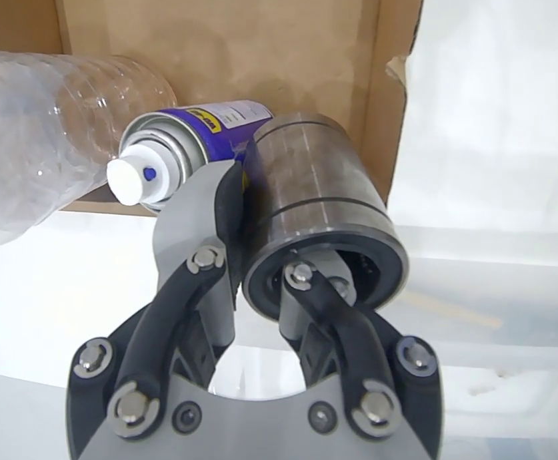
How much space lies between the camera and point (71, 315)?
312mm

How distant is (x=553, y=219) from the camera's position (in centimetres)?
22.1

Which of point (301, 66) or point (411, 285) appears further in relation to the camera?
point (411, 285)

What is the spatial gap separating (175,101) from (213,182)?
0.383ft

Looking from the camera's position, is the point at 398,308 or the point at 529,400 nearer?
the point at 398,308

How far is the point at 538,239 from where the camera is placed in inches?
9.02

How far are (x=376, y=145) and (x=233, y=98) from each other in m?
0.10

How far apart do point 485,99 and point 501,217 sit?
0.08 metres

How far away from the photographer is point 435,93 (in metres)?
0.19

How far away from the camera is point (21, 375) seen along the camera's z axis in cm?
36.9

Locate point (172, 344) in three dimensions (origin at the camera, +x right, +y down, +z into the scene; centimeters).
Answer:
(-2.5, 2.7, 7.7)

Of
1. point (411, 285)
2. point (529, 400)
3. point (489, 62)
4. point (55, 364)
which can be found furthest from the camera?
point (55, 364)

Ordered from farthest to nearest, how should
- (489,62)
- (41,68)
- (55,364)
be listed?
(55,364) > (489,62) > (41,68)

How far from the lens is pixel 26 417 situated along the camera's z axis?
1.58 m

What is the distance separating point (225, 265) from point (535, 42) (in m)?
0.22

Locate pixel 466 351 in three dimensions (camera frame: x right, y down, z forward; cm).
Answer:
(15.9, 10.3, 28.2)

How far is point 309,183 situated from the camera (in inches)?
4.55

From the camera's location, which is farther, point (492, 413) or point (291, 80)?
point (492, 413)

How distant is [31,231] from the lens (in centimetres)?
26.8

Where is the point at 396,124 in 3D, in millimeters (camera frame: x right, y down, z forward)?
(54, -49, 144)

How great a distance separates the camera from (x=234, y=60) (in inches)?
7.36

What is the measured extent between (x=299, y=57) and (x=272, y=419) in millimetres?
185

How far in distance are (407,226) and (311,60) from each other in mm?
132
